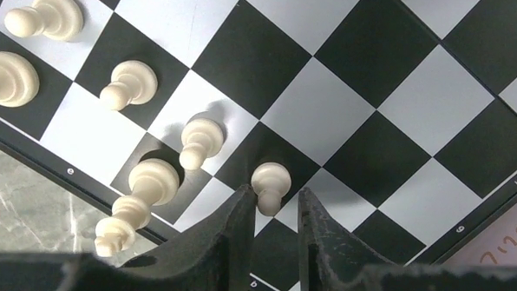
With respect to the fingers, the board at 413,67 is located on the right.
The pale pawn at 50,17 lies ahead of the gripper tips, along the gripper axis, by 2.7 centimetres.
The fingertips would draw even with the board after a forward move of 2.8 centimetres.
